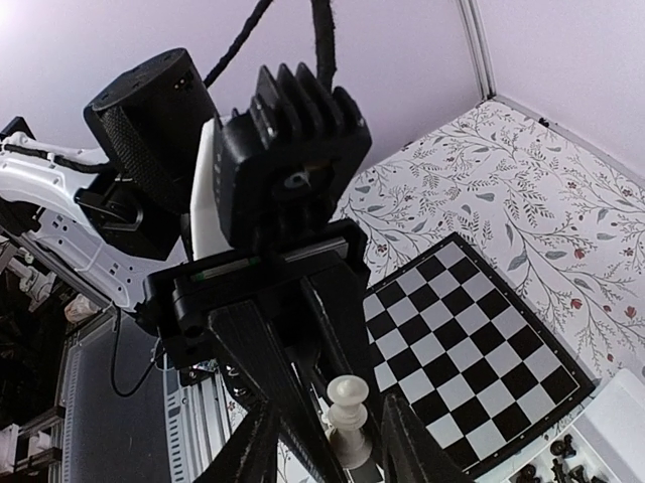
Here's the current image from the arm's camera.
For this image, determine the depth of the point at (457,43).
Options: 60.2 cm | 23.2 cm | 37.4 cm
60.2 cm
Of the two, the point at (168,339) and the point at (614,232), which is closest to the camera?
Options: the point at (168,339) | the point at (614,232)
the point at (168,339)
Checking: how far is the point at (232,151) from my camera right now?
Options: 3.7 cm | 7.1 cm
7.1 cm
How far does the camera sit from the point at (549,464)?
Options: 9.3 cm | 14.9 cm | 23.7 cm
23.7 cm
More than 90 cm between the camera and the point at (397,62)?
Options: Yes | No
No
